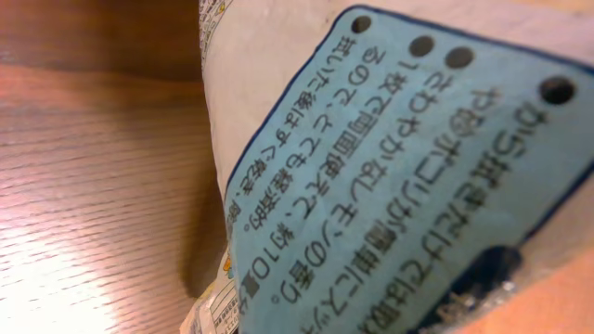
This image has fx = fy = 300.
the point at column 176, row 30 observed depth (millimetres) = 152
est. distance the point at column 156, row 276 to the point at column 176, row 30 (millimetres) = 138
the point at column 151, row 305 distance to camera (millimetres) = 178
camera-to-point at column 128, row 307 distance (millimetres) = 170
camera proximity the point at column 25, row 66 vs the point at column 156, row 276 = point at column 25, row 66
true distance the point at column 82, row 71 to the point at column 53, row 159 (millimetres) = 42
